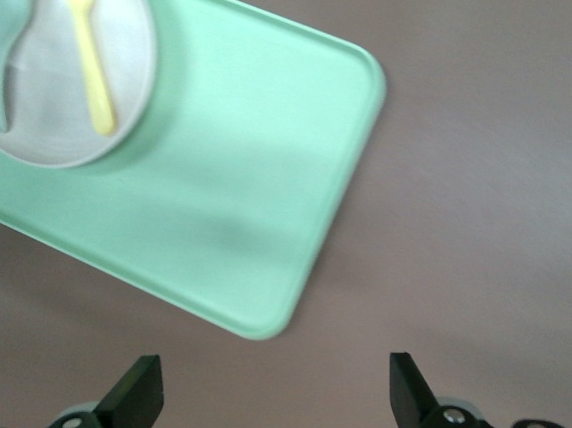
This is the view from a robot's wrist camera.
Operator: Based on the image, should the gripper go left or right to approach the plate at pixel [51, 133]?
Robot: left
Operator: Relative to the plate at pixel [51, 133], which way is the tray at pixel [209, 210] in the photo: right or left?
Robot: right
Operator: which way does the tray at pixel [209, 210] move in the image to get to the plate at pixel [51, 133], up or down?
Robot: up
